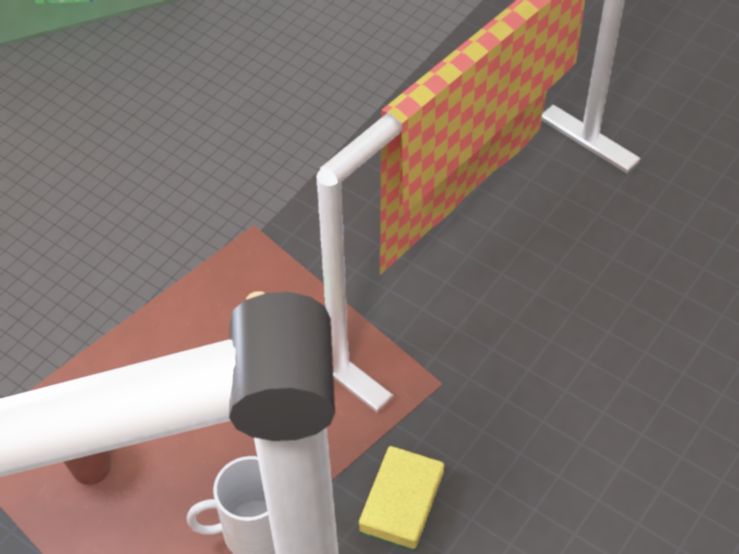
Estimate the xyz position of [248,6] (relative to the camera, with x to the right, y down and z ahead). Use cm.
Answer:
(-30.8, -69.4, 338.8)

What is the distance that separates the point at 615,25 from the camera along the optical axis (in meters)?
1.750

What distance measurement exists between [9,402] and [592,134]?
1.120 meters

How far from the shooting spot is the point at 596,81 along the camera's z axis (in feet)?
6.028

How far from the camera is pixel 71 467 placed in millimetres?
1585

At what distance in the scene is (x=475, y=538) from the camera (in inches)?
62.30

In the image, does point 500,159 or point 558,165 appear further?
point 558,165

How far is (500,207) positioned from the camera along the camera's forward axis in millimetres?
1882

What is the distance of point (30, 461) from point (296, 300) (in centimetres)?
24.4

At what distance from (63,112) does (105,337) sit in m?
1.546

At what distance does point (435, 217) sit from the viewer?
173.1 cm

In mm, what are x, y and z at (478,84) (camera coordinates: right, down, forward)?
(126, -222, 1524)

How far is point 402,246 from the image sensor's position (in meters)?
1.702

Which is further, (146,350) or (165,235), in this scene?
(165,235)

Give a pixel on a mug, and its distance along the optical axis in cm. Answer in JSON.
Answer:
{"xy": [240, 501], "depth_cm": 159.8}

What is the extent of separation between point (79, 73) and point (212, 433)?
180.5 cm

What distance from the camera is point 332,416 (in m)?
0.971

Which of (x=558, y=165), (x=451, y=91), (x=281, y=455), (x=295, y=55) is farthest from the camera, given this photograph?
(x=295, y=55)
